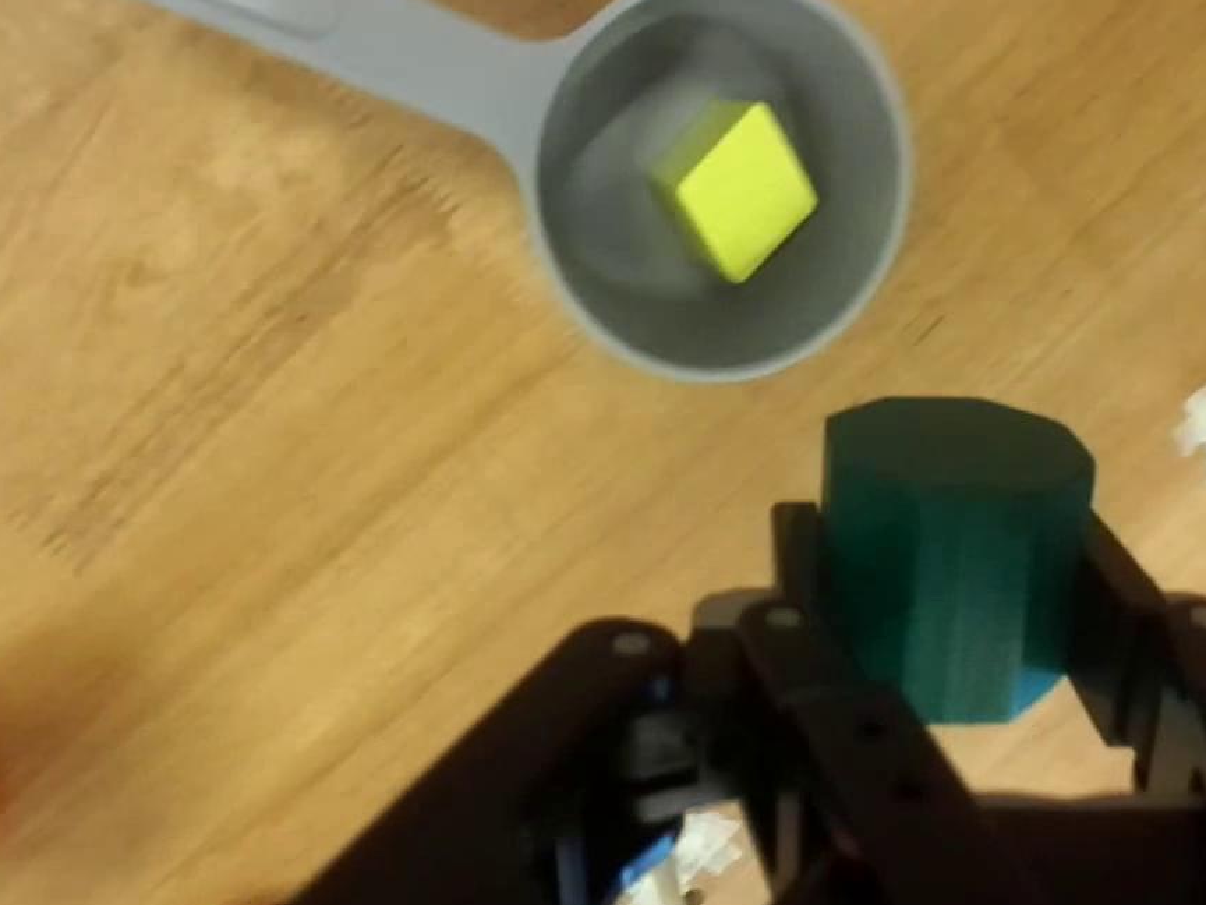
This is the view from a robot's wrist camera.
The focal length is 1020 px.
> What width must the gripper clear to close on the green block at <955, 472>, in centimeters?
3.5
